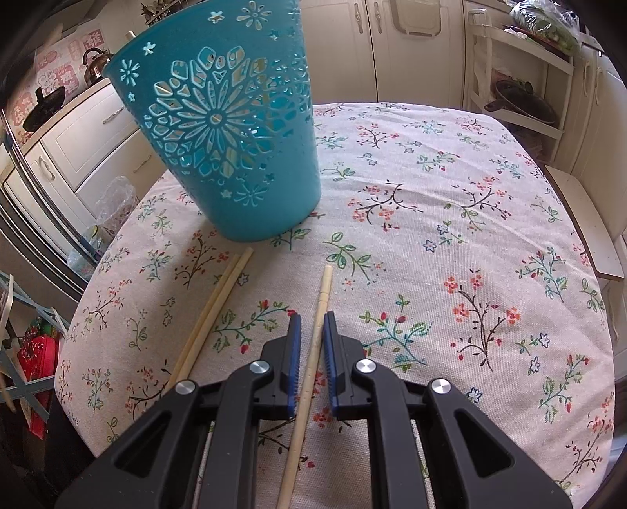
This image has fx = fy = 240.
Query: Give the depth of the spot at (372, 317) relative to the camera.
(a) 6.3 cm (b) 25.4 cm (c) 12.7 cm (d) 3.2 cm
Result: c
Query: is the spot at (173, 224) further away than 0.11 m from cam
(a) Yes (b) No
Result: a
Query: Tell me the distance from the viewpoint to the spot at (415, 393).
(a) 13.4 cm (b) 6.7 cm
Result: b
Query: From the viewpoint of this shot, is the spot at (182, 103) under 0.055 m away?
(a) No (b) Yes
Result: a
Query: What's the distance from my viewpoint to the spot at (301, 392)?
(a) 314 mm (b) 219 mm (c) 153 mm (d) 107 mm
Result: d
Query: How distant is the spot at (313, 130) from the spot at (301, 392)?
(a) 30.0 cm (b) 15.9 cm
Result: b
